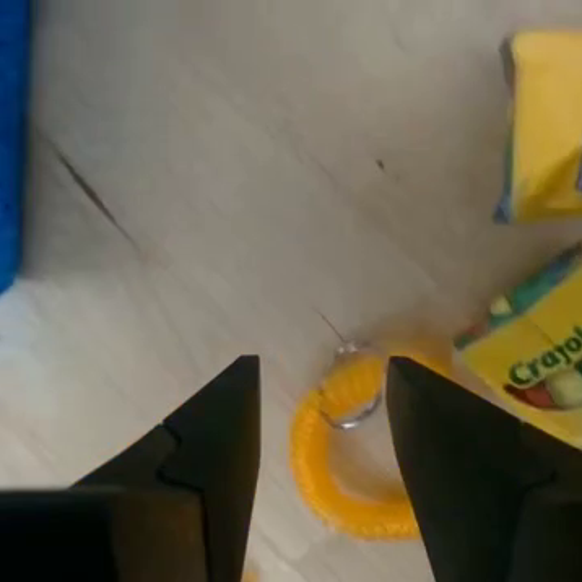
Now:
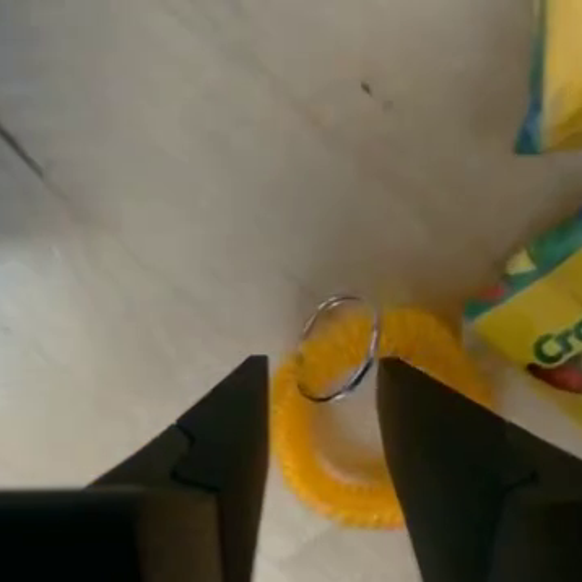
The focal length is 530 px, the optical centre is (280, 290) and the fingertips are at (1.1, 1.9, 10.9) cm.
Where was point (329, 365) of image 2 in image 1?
[347, 397]
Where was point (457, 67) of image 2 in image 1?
[451, 149]
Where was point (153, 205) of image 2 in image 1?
[205, 250]
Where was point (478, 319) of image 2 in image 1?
[467, 348]
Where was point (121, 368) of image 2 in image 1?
[167, 386]
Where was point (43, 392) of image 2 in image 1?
[96, 405]
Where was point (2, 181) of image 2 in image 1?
[79, 223]
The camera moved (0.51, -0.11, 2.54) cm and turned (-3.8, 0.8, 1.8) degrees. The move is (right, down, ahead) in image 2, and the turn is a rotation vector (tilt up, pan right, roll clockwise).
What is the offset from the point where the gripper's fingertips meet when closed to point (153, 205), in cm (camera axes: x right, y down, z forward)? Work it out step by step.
In image 1: (205, 250)
Lens distortion: small
Without the rotation = (205, 250) rotated by (3.8, -0.8, -1.8) degrees = (195, 217)
Parallax in x = 195 - 153 = 42 px
Pixels from centre = 195 - 280 = -85 px
Depth = (focal length * move right - pixels from centre * move ahead) / parallax = (530 * 0.51 - (-85) * 2.54) / 42 = (270.3 - (-215.9)) / 42 = 486.2 / 42 = 11.6 cm
Right of the camera = (x - centre x) * depth / focal length = (153 - 280) * 11.6 / 530 = -2.8 cm
Down from the camera = (y - centre y) * depth / focal length = (205 - 290) * 11.6 / 530 = -1.9 cm
From the fingertips = (right, down, depth) - fingertips = (-2.8, -1.9, 11.6) - (1.1, 1.9, 10.9) = (-3.9, -3.8, 0.7) cm
If I closed now, would that point be between the fingertips? no
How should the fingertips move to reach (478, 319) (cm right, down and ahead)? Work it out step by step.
In image 1: (467, 348)
Lens distortion: small
Without the rotation = (467, 348) rotated by (3.8, -0.8, -1.8) degrees = (459, 307)
Parallax in x = 459 - 478 = -19 px
Pixels from centre = 459 - 280 = 179 px
Depth = (focal length * move right - pixels from centre * move ahead) / parallax = (530 * 0.51 - 179 * 2.54) / (-19) = (270.3 - 454.66) / (-19) = -184.36 / (-19) = 9.7 cm
Right of the camera = (x - centre x) * depth / focal length = (478 - 280) * 9.7 / 530 = 3.6 cm
Down from the camera = (y - centre y) * depth / focal length = (319 - 290) * 9.7 / 530 = 0.5 cm
From the fingertips = (right, down, depth) - fingertips = (3.6, 0.5, 9.7) - (1.1, 1.9, 10.9) = (2.5, -1.4, -1.2) cm
If I closed now, would that point be between the fingertips? maybe
